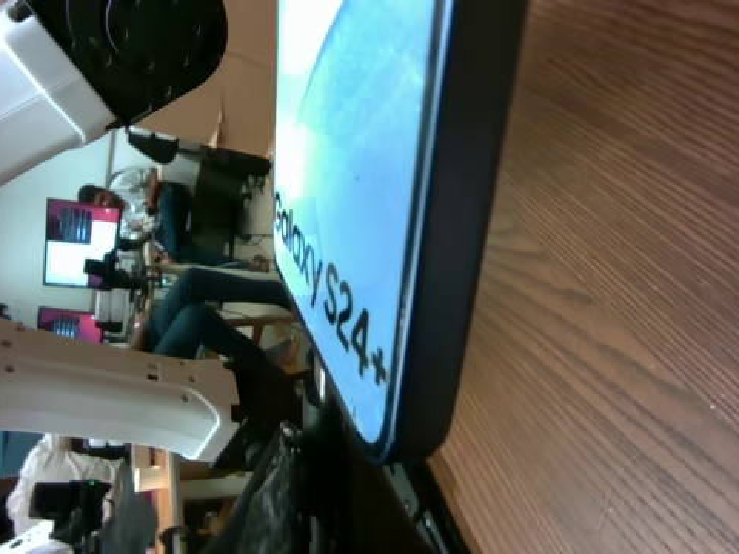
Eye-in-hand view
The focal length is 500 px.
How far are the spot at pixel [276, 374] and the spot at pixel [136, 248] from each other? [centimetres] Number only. 321.6
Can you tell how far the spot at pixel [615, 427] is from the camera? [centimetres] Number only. 28.9
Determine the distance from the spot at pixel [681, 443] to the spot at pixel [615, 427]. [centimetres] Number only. 3.5
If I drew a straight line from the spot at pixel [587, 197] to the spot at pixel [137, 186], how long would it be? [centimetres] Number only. 387.3
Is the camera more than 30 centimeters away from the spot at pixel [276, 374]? yep
